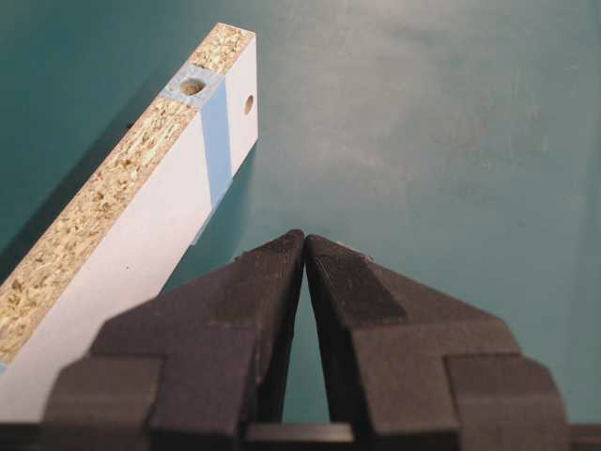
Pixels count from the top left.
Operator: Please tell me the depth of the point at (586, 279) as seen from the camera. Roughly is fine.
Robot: 20 centimeters
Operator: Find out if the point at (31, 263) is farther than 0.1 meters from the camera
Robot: yep
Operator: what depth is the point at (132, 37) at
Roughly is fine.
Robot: 30 centimeters
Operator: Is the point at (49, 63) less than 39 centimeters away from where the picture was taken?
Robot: yep
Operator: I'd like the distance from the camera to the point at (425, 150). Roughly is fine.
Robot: 25 centimeters
